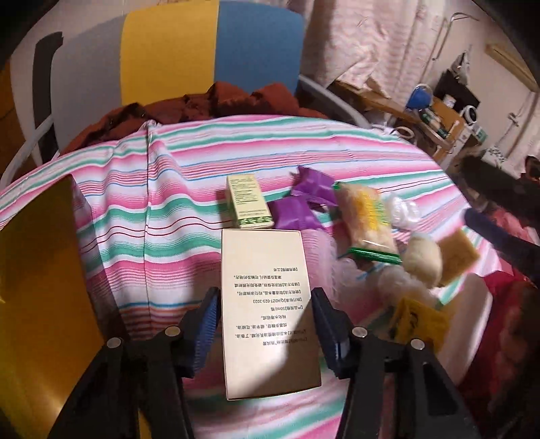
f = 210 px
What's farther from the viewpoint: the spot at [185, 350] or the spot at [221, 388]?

Farther: the spot at [221, 388]

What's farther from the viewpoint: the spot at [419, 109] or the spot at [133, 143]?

Farther: the spot at [419, 109]

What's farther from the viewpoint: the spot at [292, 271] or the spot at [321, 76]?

Farther: the spot at [321, 76]

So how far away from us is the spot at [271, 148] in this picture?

Close to 0.30 m.

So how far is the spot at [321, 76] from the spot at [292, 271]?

The distance is about 1.00 m.

